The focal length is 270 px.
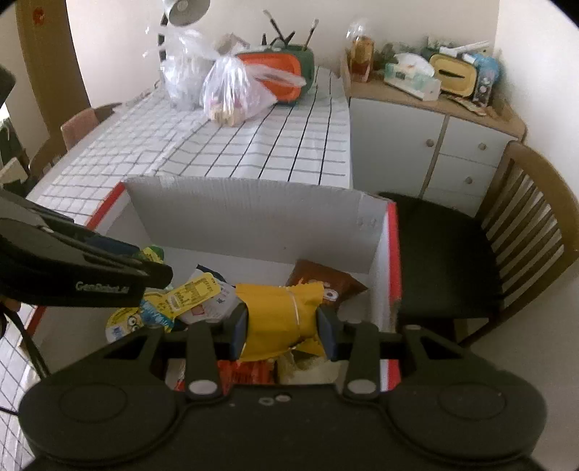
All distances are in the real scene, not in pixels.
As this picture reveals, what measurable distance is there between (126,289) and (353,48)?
2.706ft

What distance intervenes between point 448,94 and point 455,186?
0.311 m

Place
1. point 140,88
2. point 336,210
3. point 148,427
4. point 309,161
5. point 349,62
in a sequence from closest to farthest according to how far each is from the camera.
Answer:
1. point 148,427
2. point 336,210
3. point 309,161
4. point 349,62
5. point 140,88

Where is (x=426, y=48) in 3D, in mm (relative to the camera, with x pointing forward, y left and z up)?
(639, -485, 683)

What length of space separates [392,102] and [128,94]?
3.732 ft

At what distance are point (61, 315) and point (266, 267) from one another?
222 millimetres

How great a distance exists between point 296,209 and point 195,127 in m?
0.428

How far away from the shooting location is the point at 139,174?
17.35 inches

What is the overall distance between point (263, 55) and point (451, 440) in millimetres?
648

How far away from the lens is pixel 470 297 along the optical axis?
0.593m

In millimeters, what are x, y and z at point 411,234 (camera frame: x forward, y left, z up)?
(734, -375, 36)

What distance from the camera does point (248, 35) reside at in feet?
2.499

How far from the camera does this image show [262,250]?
0.949 feet

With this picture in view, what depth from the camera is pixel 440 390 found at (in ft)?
0.162

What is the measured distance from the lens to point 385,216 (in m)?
0.218

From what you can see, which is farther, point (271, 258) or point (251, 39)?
point (251, 39)

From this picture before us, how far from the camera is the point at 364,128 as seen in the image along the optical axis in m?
0.680

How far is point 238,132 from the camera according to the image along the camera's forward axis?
0.516 metres

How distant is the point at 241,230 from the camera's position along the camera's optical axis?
273 millimetres

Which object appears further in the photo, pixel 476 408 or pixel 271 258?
pixel 271 258

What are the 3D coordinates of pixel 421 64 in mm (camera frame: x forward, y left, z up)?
(559, -384, 515)

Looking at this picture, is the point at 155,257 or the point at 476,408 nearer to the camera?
the point at 476,408

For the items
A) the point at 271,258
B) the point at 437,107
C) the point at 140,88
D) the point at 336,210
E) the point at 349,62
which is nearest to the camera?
the point at 336,210
